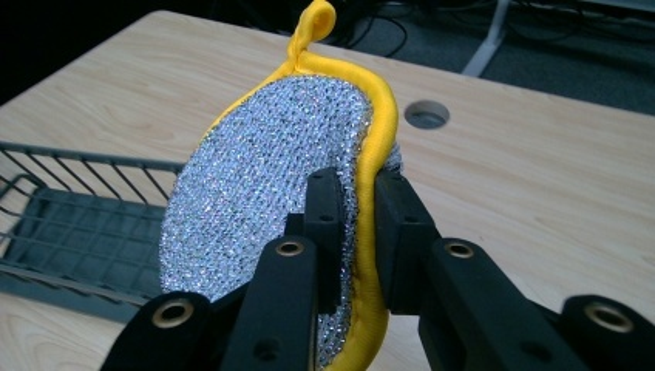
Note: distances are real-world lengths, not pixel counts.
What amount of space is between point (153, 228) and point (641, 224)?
1.376 ft

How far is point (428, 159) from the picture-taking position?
337 mm

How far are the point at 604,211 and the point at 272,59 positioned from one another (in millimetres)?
420

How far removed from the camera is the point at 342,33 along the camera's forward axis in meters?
1.59

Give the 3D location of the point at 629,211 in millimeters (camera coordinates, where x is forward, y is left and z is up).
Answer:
(280, -254, -22)

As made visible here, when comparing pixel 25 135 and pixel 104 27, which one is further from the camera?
pixel 104 27

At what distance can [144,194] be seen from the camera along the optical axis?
1.152 feet

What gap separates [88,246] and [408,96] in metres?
0.36

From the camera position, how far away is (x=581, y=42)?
1427 mm

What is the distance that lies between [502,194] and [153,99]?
1.437 ft

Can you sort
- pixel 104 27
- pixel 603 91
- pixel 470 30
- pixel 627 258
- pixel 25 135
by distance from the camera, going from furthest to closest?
pixel 470 30
pixel 603 91
pixel 104 27
pixel 25 135
pixel 627 258

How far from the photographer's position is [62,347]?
265mm

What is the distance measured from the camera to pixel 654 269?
25.0 cm

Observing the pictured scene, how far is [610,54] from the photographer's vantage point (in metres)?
1.36

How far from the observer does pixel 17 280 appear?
288mm

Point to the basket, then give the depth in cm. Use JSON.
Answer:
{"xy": [70, 232], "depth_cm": 30.7}

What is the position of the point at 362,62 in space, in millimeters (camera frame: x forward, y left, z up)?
(451, -47, 165)

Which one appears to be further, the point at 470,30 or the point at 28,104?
the point at 470,30
